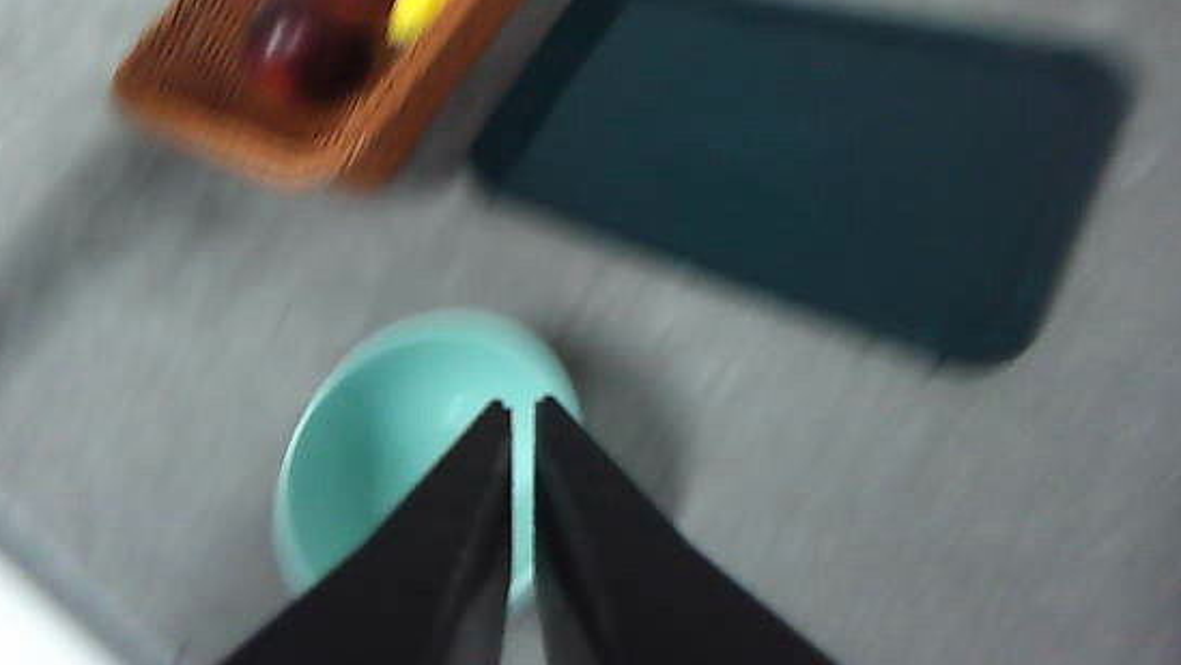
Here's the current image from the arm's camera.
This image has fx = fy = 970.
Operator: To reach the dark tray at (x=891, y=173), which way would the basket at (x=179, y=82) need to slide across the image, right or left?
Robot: right
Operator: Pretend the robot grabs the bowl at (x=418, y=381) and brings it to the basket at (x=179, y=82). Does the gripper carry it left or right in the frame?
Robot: left
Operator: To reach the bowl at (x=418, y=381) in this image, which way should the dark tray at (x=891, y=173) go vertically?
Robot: down
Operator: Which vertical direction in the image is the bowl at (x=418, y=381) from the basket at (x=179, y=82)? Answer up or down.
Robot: down
